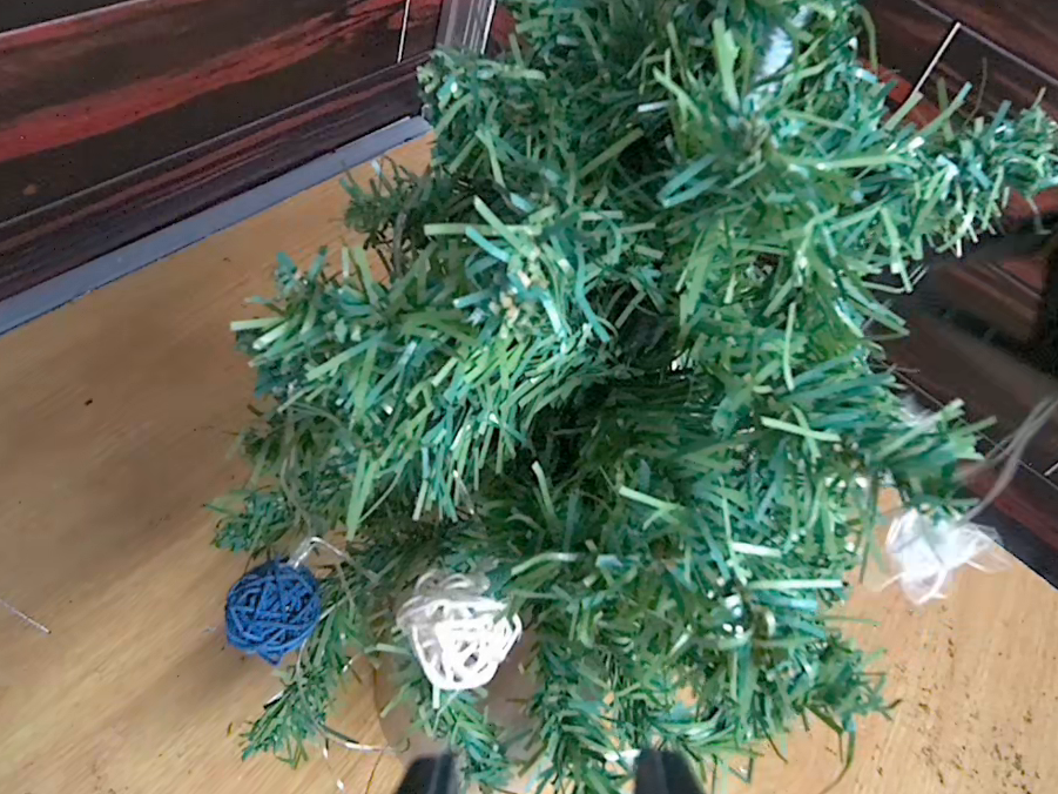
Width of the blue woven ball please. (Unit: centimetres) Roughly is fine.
3 centimeters
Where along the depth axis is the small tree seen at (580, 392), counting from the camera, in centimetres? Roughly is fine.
20 centimeters
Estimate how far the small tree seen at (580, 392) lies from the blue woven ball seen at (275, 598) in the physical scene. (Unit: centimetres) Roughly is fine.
13 centimeters
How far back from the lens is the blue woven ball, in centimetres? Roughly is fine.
26 centimeters
